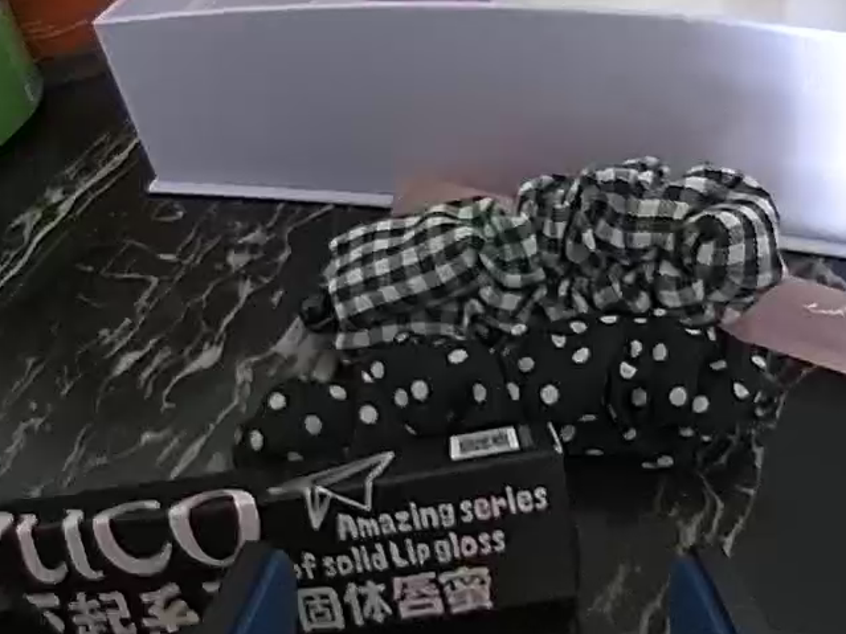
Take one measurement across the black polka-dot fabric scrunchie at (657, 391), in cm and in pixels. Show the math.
Physical span ≈ 9.0 cm
Edges: (275, 386), (767, 392)
Apparent span = sqrt((767 - 275)^2 + (392 - 386)^2) = 492 px
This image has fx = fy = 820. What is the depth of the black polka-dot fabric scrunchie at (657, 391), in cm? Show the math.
Distance from the camera = focal length * physical span / apparent span = 820 * 9.0 / 492 = 15.0 cm
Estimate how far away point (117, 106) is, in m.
0.267
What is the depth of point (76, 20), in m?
0.266
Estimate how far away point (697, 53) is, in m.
0.153
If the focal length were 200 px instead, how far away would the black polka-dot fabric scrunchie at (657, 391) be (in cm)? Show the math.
Distance from the camera = focal length * physical span / apparent span = 200 * 9.0 / 492 = 3.7 cm
